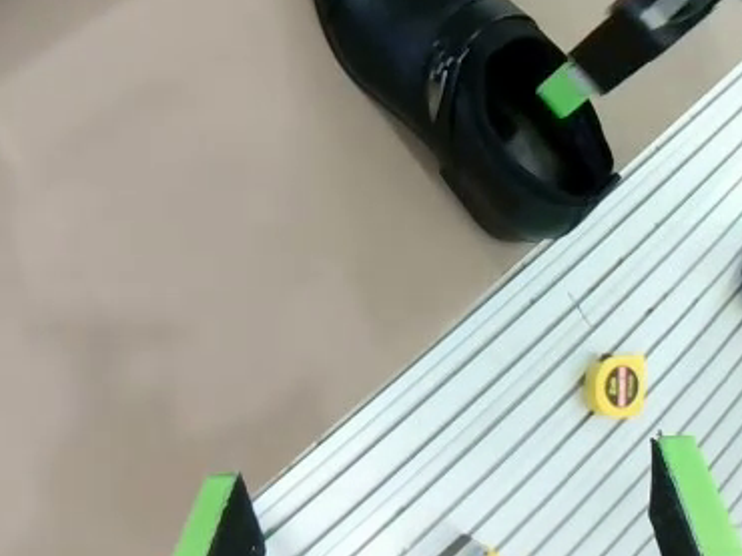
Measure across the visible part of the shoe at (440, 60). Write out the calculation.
Actual size ≈ 9.7 cm
Endpoints: (388, 107), (508, 1)
Size in the image = √((508 − 388)² + (107 − 1)²) = 160 px
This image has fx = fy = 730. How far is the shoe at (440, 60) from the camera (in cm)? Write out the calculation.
Distance = focal length × actual size ÷ size in the image = 730 × 9.7 ÷ 160 = 44.3 cm
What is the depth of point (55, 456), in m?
0.364
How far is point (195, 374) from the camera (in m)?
0.401
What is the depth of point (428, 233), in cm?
46.7
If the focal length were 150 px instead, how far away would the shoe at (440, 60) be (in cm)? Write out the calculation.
Distance = focal length × actual size ÷ size in the image = 150 × 9.7 ÷ 160 = 9.1 cm
